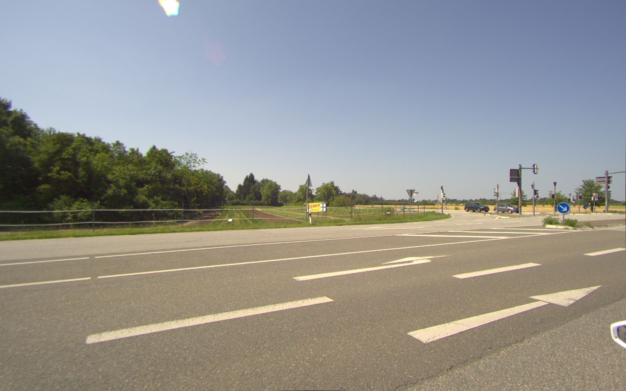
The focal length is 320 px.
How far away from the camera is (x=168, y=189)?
53527 millimetres

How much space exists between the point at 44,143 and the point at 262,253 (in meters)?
42.8

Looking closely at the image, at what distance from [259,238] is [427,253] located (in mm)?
5350

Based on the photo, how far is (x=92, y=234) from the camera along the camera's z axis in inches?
512

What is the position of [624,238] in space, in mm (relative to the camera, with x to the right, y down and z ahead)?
(12439, 1552, 12919)

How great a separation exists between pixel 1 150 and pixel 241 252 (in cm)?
4255

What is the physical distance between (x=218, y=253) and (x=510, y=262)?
275 inches

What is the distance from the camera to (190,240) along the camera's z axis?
10.4 m

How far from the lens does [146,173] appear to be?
5147 cm

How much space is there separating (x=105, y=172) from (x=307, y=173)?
3100 cm

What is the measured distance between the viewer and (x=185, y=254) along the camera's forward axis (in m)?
7.63

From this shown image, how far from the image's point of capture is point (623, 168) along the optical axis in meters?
48.9

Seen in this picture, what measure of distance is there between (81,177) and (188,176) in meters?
28.6

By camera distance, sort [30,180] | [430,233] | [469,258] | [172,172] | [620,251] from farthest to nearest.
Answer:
[172,172] > [30,180] > [430,233] > [620,251] > [469,258]

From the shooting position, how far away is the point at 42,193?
34784 millimetres

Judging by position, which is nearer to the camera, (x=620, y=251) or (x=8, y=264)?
(x=8, y=264)

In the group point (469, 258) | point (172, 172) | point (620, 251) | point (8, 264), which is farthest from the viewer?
point (172, 172)

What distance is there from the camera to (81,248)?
8.40 m

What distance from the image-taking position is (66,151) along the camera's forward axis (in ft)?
116

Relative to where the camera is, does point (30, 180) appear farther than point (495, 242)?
Yes

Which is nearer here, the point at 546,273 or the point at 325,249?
the point at 546,273

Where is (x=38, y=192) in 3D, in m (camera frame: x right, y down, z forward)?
(-30.01, -0.57, 34.81)

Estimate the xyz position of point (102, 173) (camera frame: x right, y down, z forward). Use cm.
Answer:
(-2560, -284, 3865)
